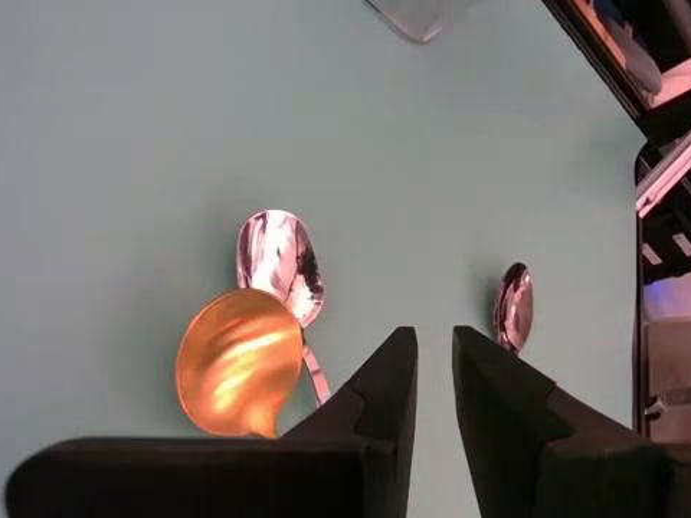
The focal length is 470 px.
Q: Next: pixel 111,236 or pixel 639,415, which is closer to the camera? Tell me briefly.
A: pixel 111,236
Q: Judging by depth only, is pixel 470,357 nearer to the viewer than pixel 593,333? Yes or no?
A: Yes
Q: Pick the farther one: pixel 429,190 or pixel 130,435. Answer in a sentence.
A: It's pixel 429,190.
Q: How far back from the lens is pixel 167,43? Tell me briefly.
A: 0.205 metres or so.
Q: Tell me how far it is between pixel 111,236 and pixel 593,333. Answer in a sentence.
A: I get 0.322 metres.
